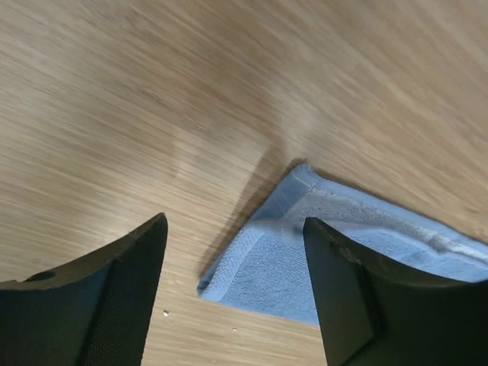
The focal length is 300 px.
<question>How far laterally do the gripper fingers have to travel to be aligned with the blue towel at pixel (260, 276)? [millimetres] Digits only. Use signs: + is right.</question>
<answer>+14</answer>
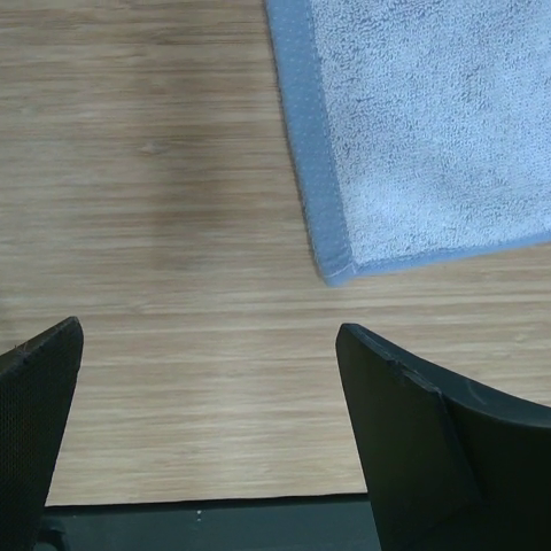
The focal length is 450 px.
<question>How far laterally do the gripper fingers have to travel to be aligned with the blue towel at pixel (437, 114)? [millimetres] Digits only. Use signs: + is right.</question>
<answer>+90</answer>
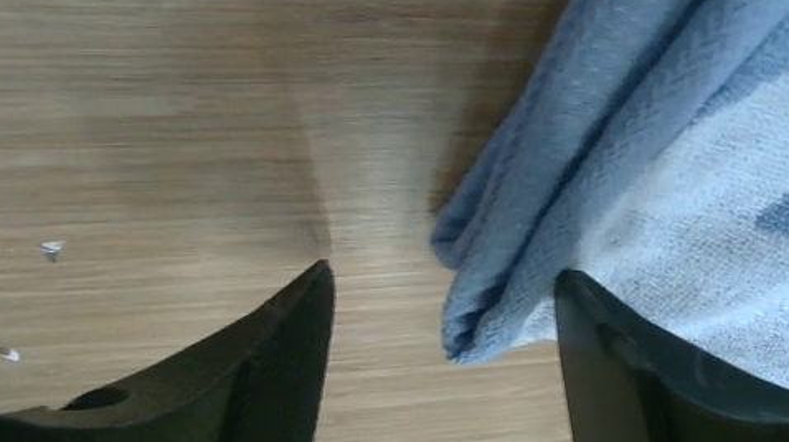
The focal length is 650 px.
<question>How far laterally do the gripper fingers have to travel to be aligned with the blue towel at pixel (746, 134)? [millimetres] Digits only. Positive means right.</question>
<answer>+56</answer>
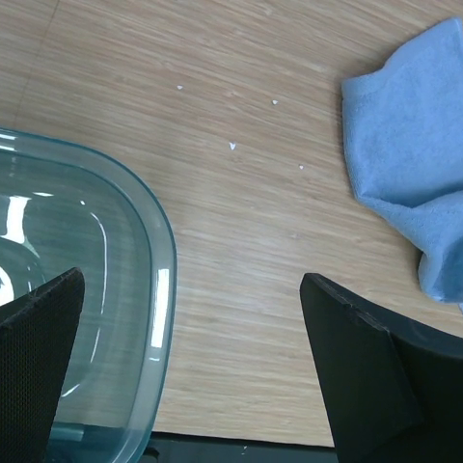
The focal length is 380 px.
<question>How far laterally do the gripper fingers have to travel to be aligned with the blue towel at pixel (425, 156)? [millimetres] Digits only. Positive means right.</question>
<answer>+218</answer>
